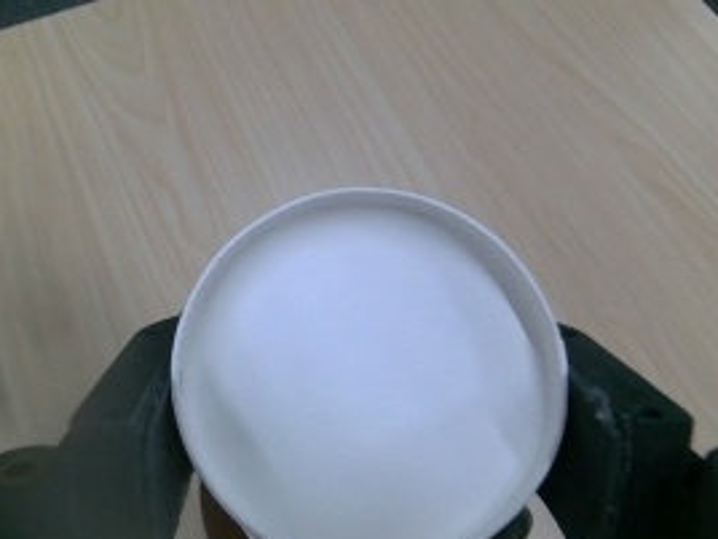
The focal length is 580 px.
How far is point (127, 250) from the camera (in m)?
0.304
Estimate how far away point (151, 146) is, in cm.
32.9
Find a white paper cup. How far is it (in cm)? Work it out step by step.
Position in the image: (371, 355)
Opposite edges: (210, 487), (529, 275)
Apparent size = sqrt((529 - 210)**2 + (487 - 275)**2) = 383 px
Real size ~ 5.3 cm
Distance = focal length * real size / apparent size = 580 * 5.3 / 383 = 8.0 cm
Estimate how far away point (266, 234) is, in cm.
8.7
